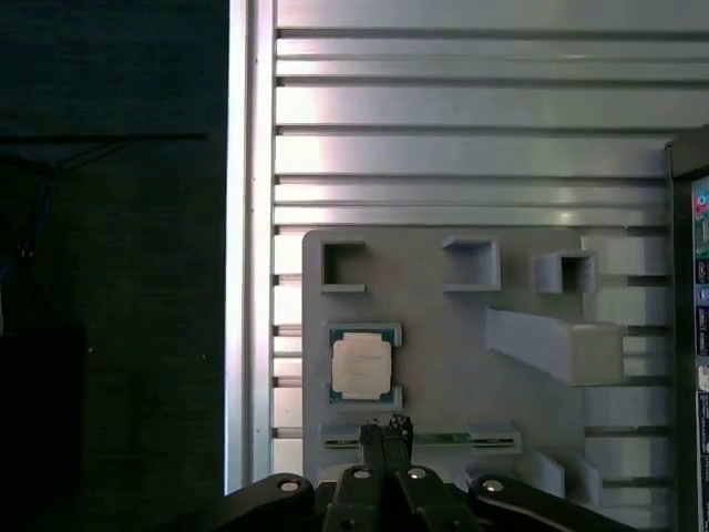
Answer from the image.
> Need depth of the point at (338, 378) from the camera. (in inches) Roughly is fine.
13 inches
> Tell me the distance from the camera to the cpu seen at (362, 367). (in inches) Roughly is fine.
13 inches
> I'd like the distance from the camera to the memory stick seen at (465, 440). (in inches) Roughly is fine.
13 inches
